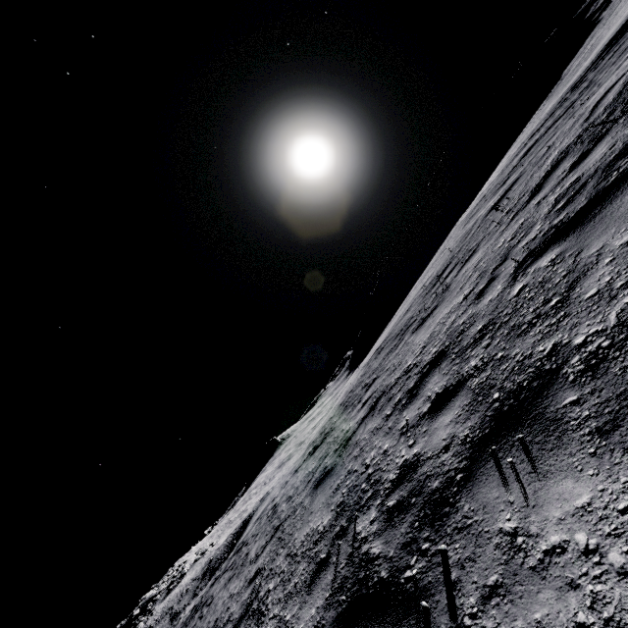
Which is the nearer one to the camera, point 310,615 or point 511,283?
point 310,615

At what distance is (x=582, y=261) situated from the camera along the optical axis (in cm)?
270

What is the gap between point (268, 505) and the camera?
547 inches

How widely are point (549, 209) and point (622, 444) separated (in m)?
3.90

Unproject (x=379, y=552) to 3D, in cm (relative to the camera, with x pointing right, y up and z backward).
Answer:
(55, -200, -263)

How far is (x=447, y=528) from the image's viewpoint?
209 cm

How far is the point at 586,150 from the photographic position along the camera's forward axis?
177 inches

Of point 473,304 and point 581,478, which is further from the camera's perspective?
point 473,304

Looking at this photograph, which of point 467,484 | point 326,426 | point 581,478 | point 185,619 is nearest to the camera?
point 581,478

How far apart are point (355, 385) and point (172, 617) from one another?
2911cm

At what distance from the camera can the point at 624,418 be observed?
4.93 feet

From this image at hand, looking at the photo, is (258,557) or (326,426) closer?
(258,557)

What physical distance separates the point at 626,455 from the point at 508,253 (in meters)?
3.81

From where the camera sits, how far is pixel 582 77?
12.4 metres

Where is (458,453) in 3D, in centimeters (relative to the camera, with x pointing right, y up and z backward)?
(116, -112, -252)

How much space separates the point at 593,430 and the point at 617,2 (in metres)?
55.4

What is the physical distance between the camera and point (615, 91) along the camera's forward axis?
201 inches

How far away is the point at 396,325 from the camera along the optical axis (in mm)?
11586

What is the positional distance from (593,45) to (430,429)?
113ft

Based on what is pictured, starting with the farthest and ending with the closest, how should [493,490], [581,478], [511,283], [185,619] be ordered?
[185,619] → [511,283] → [493,490] → [581,478]

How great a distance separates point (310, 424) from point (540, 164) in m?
60.2

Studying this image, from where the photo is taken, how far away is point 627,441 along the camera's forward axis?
143 cm

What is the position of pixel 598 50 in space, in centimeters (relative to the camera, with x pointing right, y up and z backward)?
(1469, 1362, -1623)
